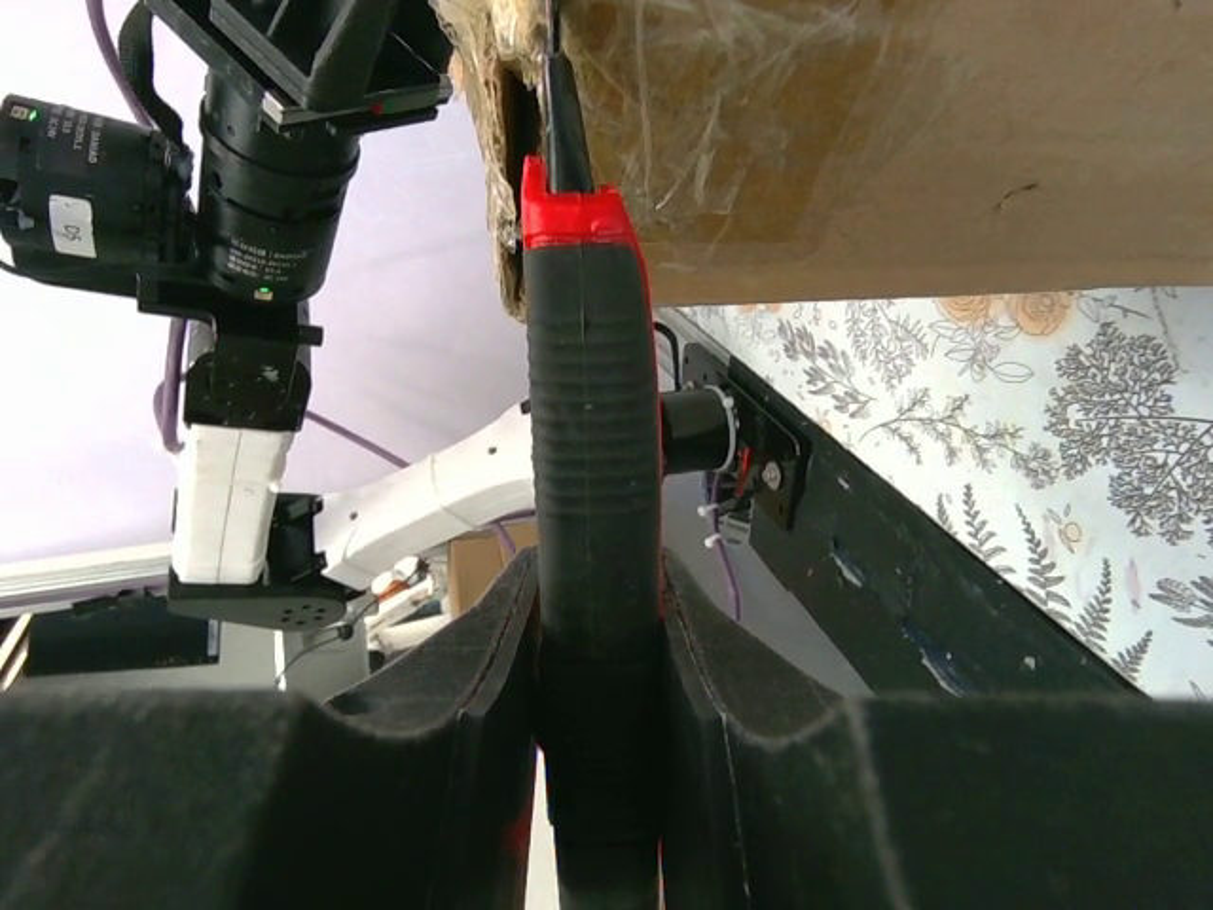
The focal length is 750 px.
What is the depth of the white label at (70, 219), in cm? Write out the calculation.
Actual size ~ 2.3 cm
Edges: (69, 198), (74, 255)
Apparent size = sqrt((74 - 69)**2 + (255 - 198)**2) = 57 px
Distance = focal length * actual size / apparent size = 750 * 2.3 / 57 = 30.3 cm
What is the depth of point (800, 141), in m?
0.122
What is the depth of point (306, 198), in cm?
30.3
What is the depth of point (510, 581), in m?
0.120
